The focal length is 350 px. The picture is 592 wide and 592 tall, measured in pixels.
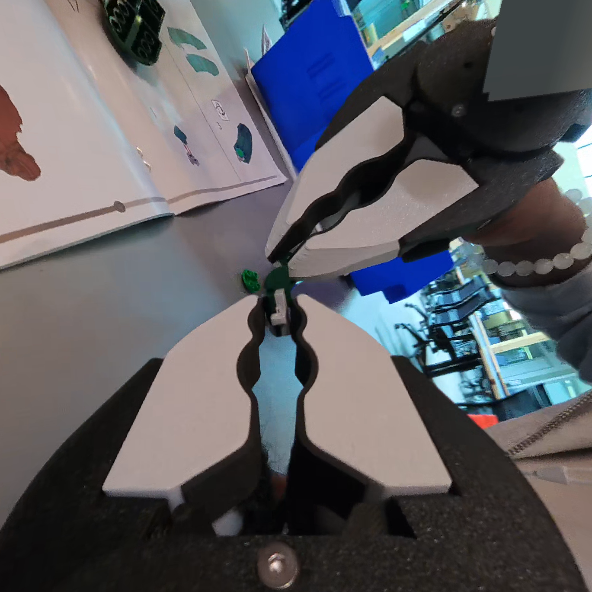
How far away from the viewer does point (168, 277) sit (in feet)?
0.53

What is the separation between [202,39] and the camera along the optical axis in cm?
31.5

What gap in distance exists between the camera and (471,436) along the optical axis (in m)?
0.07

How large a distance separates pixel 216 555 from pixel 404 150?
0.17 meters

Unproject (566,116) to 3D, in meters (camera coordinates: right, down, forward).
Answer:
(0.108, -0.070, 0.154)

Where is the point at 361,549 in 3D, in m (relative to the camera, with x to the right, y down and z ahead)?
(0.009, 0.038, 0.049)

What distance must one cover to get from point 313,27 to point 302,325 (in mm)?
338

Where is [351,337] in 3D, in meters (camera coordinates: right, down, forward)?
(0.016, 0.013, 0.102)

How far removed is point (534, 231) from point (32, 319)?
9.58 inches

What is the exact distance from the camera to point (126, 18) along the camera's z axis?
19.4 cm

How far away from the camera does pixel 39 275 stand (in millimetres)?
110

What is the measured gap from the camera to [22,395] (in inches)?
3.58

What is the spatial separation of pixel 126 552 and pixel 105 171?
14.2 centimetres

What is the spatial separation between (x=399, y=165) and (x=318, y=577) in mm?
171

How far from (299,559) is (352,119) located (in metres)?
0.18

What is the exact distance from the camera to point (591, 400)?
220 millimetres

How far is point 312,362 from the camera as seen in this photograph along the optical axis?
0.09 metres

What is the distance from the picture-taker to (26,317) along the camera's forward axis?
0.331 ft
